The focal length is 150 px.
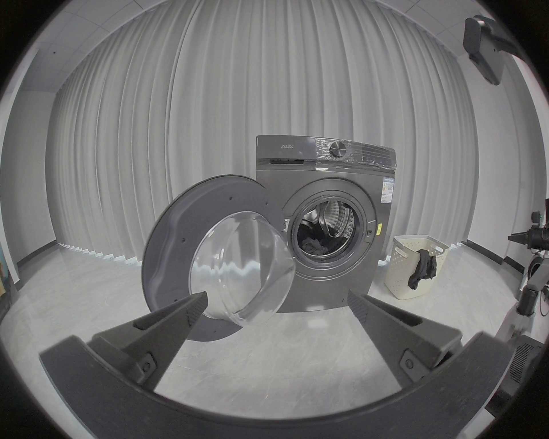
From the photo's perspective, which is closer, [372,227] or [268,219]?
[268,219]

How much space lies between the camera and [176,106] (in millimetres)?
746

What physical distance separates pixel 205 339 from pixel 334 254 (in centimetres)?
64.9

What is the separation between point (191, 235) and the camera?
9.97 inches

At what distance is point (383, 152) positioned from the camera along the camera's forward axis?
0.51 meters

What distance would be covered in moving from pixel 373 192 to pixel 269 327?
0.81 m

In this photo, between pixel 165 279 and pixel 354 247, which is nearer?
pixel 165 279

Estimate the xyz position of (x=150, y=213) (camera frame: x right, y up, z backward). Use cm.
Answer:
(-98.0, 3.8, -96.6)

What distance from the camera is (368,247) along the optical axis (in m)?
0.63

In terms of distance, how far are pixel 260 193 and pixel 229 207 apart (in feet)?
0.35

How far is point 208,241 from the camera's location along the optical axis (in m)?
0.28

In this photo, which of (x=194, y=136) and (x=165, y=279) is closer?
(x=165, y=279)

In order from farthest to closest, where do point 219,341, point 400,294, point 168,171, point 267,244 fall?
point 168,171
point 400,294
point 219,341
point 267,244

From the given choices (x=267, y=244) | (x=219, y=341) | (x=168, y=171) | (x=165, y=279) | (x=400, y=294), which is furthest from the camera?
(x=168, y=171)

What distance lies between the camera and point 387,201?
0.56 m

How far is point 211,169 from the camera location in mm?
894

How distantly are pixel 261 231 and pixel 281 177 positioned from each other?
0.795 feet

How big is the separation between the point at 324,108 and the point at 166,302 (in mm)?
1227

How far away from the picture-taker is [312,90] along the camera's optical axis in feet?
2.75

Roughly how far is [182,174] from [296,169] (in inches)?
31.64

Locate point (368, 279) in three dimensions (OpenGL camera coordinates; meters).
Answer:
(0.507, -0.330, -0.682)

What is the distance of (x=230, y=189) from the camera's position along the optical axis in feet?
1.02

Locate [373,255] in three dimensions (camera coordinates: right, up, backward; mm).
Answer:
(493, -185, -640)
